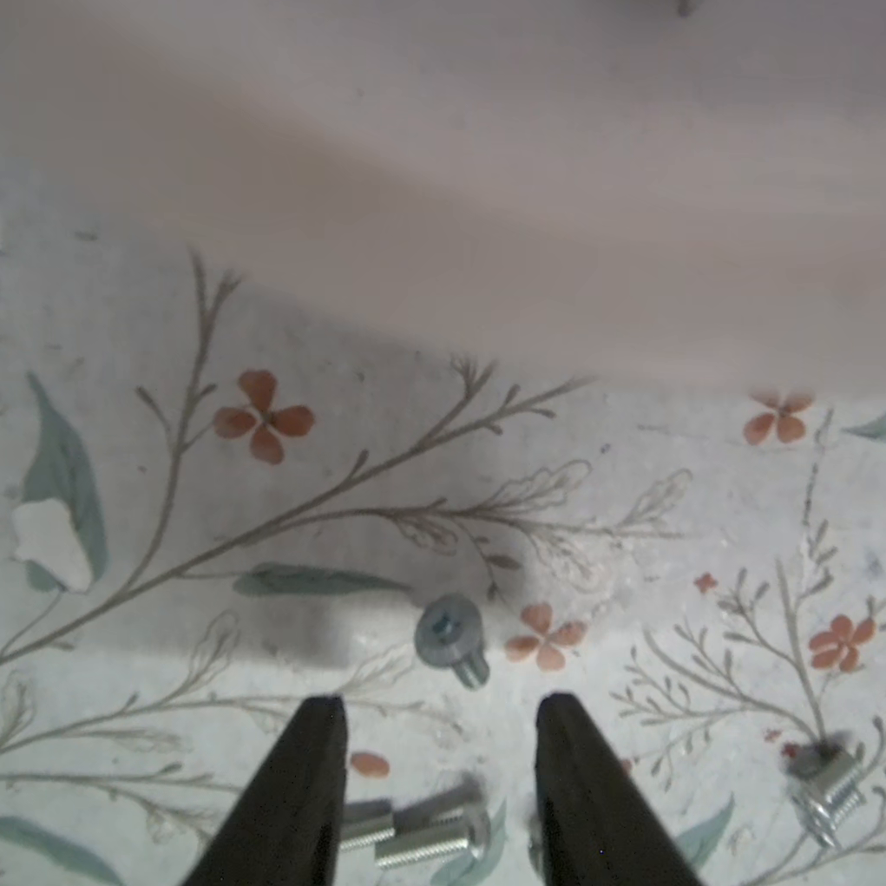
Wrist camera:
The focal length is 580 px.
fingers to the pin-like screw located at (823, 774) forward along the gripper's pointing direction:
1.0cm
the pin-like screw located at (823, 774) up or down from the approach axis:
down
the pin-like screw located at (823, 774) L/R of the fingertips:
right
